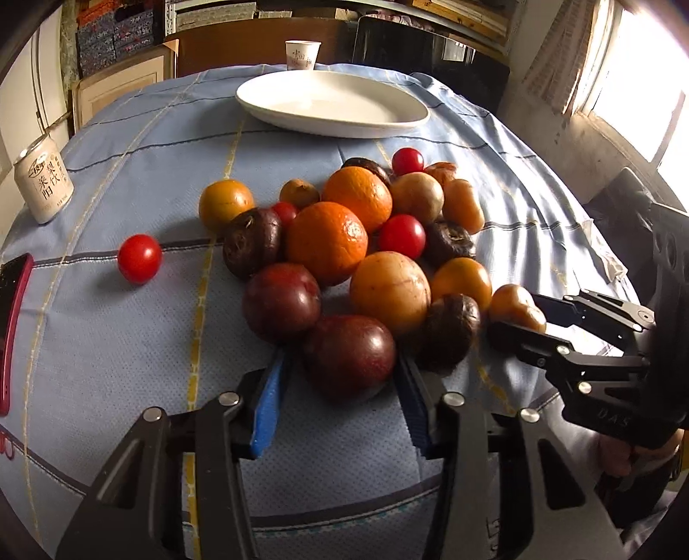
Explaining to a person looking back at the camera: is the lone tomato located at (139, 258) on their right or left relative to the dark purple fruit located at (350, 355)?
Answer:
right
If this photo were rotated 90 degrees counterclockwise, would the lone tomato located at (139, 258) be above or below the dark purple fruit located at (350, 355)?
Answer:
below
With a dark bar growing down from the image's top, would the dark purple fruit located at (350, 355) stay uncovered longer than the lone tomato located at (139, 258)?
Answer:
yes
